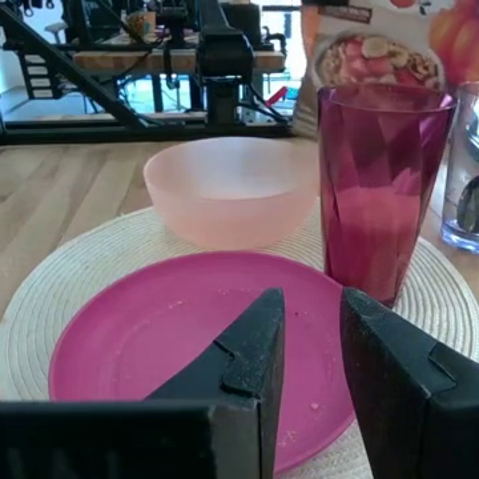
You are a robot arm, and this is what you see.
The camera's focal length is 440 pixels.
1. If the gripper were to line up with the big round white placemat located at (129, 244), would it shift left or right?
left
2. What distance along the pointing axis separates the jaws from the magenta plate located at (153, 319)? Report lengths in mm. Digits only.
181
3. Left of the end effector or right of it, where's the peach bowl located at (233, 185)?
left
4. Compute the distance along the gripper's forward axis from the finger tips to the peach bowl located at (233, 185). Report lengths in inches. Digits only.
15.9
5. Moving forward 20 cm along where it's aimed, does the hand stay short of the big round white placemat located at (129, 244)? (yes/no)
yes
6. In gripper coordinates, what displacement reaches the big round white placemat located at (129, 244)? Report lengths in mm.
left 163, then down 99, then forward 303
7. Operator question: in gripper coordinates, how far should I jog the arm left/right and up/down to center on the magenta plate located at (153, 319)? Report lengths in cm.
left 10.6, then down 11.1
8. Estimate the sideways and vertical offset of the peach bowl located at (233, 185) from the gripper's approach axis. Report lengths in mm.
left 70, then down 64
